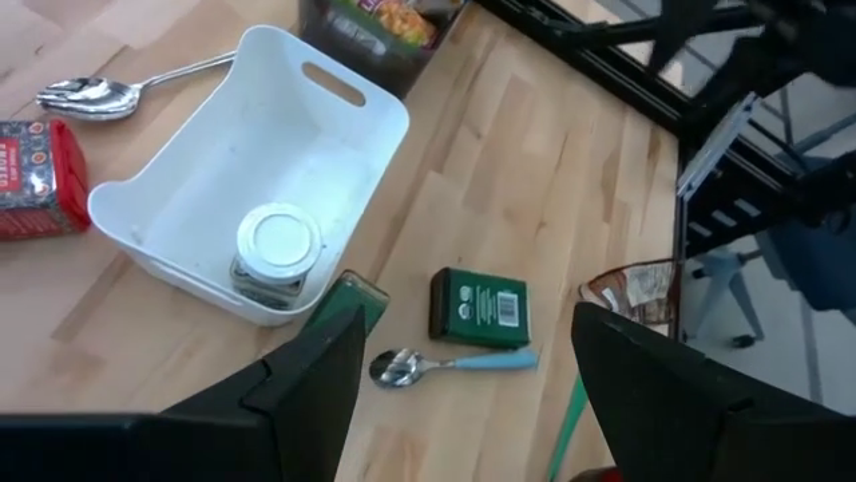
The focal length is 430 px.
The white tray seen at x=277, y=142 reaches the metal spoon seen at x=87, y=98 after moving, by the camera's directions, 11.7 cm left, 1.8 cm up and 6.3 cm back.
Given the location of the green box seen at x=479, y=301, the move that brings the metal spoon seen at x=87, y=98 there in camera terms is 29.2 cm right, 15.5 cm down and 5.2 cm forward.
